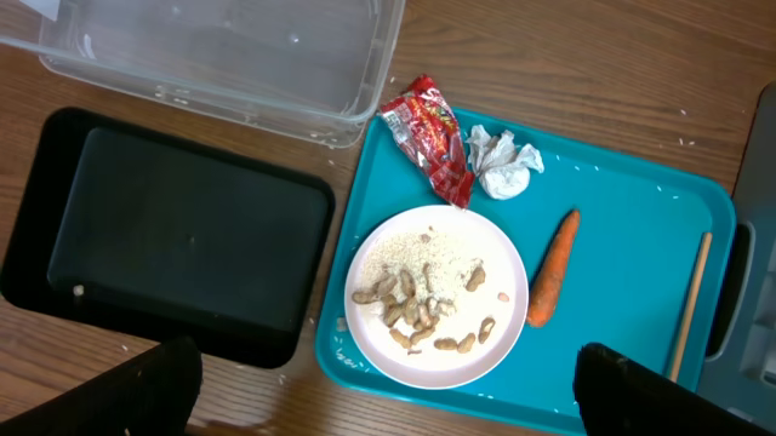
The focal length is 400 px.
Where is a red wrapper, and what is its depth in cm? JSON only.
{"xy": [418, 116], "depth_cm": 38.4}
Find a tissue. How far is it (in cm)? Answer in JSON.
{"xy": [502, 165], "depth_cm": 38.9}
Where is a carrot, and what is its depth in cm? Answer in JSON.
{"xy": [546, 292], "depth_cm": 39.7}
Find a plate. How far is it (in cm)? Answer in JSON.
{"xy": [432, 369], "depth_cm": 40.6}
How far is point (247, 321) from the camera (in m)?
0.401
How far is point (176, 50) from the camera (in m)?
0.391
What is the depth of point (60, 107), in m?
0.388
